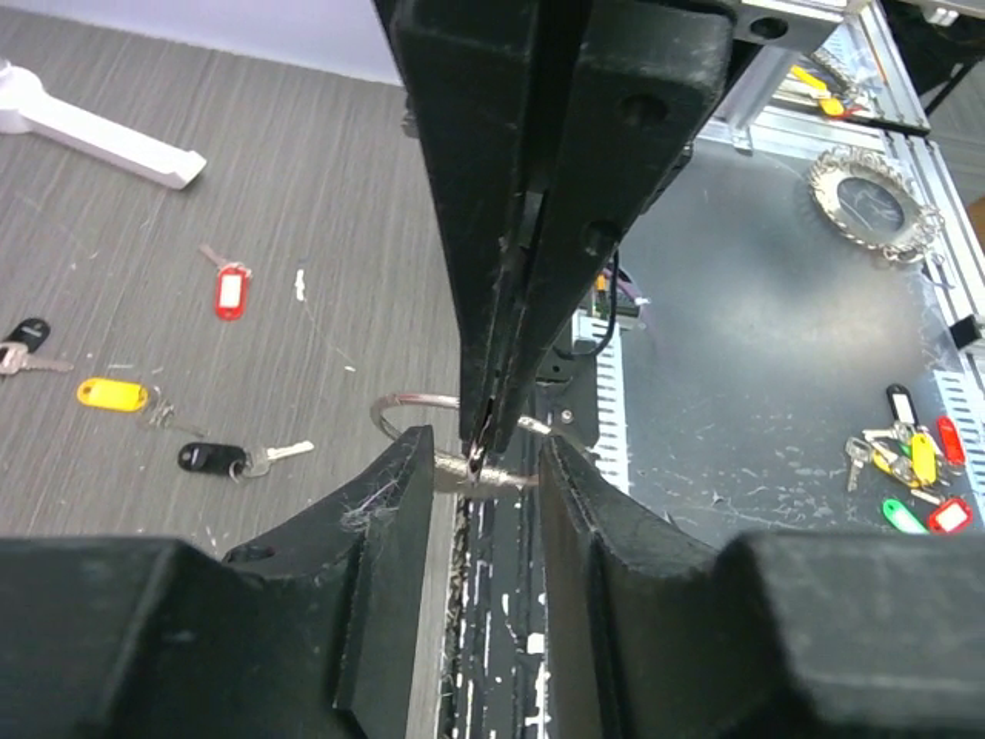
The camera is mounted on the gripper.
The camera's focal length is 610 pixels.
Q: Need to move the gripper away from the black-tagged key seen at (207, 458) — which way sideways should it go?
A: right
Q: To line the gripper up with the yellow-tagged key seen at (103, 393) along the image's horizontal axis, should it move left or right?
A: left
